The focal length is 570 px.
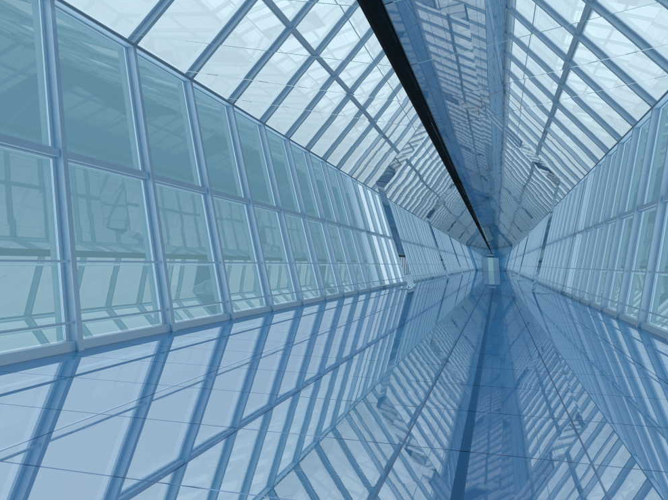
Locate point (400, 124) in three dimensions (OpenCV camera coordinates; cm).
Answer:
(135, -246, 1142)

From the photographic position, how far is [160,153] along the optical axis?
40091 mm

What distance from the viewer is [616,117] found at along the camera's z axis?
13017 mm

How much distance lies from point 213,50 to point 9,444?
638 centimetres

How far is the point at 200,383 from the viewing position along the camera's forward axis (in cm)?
534

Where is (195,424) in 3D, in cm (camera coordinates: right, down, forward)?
(-87, 104, 411)

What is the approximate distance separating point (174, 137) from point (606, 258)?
28.0 m

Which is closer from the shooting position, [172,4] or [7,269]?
[172,4]

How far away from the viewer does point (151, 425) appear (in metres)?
4.07

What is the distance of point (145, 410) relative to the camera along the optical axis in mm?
4436

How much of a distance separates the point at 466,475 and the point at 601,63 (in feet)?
25.1

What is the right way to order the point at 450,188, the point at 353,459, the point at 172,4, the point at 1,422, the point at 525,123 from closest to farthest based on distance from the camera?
the point at 353,459 → the point at 1,422 → the point at 172,4 → the point at 525,123 → the point at 450,188

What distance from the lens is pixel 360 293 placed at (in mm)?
20094

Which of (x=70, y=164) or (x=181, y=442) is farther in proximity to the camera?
(x=70, y=164)

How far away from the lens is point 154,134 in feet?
134

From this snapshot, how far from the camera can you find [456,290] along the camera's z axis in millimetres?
24212

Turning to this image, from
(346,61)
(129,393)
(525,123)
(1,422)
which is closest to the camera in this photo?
(1,422)

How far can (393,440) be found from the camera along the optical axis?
12.7 feet

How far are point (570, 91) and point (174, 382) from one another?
27.3ft

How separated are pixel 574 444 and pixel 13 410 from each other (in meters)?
3.60

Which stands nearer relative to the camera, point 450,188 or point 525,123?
point 525,123

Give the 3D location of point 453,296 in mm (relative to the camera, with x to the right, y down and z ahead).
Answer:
(3838, 1382, 19707)

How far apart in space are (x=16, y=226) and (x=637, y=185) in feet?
140
